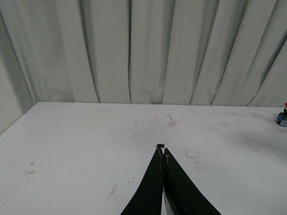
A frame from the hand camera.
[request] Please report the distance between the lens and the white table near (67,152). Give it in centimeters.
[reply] 47.4 centimeters
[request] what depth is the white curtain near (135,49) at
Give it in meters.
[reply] 0.560 meters
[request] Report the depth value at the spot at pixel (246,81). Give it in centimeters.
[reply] 61.7 centimeters
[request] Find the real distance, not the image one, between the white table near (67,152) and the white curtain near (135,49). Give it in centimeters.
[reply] 36.0 centimeters
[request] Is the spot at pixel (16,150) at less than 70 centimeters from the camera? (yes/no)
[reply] yes
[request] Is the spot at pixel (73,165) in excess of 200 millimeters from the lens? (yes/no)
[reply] yes
